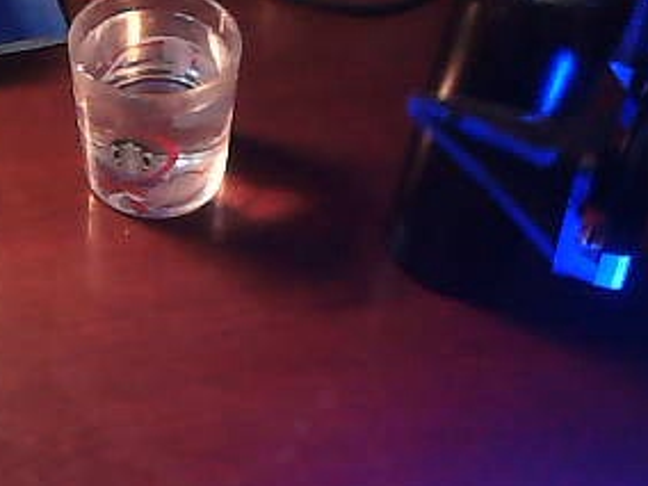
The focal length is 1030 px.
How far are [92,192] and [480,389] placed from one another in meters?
0.209

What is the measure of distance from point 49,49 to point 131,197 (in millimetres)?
130

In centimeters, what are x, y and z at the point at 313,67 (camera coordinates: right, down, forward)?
(-0.6, -10.1, 59.2)

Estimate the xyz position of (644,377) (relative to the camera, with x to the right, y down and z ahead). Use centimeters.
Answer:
(14.4, 6.0, 49.8)

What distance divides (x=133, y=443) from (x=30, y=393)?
0.051 meters

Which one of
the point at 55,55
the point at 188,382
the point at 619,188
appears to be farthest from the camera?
the point at 55,55

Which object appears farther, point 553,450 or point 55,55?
point 55,55

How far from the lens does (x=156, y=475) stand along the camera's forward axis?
43.2 cm

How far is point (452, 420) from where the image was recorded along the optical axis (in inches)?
18.48

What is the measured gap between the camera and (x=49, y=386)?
44.9 centimetres

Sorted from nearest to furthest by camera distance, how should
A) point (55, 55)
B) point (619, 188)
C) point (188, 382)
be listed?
point (619, 188), point (188, 382), point (55, 55)

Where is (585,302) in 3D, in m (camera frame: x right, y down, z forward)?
(0.124, 0.028, 0.518)

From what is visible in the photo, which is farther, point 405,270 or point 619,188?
point 405,270

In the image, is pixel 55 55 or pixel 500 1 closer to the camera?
pixel 500 1

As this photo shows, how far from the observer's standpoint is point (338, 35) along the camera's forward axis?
24.04 inches

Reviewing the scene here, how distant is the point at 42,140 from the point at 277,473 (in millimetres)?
216

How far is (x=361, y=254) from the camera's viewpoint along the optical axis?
51.6cm

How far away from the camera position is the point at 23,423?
0.437 m

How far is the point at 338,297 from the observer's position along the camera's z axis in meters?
0.499

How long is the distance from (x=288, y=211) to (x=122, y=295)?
97mm

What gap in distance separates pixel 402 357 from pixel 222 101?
14.3 cm

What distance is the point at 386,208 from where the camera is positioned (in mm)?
535

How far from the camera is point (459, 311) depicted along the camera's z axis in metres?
0.505
